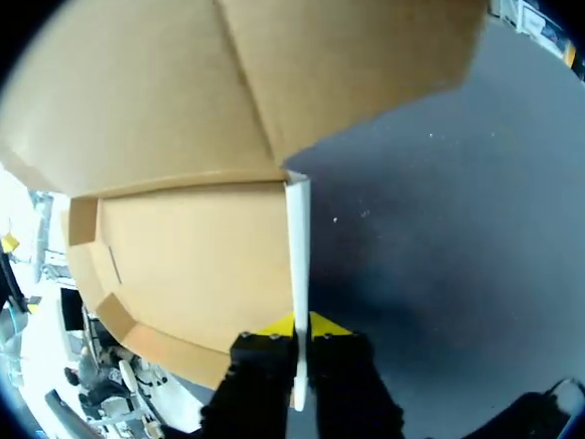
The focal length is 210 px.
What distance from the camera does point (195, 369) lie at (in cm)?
12.9

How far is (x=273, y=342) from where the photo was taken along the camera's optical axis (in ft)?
0.232

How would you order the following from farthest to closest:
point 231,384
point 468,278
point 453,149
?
point 453,149 > point 468,278 > point 231,384

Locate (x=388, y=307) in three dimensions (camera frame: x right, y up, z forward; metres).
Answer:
(0.064, -0.058, 0.121)

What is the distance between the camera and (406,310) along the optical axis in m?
0.115

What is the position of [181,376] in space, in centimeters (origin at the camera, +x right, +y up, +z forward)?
(-9.3, -12.6, 12.0)

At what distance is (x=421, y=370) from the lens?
0.318ft

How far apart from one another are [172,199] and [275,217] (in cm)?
7.0

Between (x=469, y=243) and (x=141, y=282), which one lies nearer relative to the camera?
(x=469, y=243)

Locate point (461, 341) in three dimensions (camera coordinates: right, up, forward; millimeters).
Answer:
(114, -81, 89)

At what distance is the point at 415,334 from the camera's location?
107mm

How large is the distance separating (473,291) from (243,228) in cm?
15.4

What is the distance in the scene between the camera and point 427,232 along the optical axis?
0.120 m

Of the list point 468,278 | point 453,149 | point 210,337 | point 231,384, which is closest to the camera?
point 231,384

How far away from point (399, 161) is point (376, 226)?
0.174 ft

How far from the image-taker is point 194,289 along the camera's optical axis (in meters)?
0.133

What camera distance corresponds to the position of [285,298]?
0.120 meters

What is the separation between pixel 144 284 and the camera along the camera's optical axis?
0.478 feet

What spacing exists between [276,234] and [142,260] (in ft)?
0.395

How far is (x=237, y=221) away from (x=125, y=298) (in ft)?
0.574

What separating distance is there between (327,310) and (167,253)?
123 millimetres

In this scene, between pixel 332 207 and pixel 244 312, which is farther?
pixel 332 207
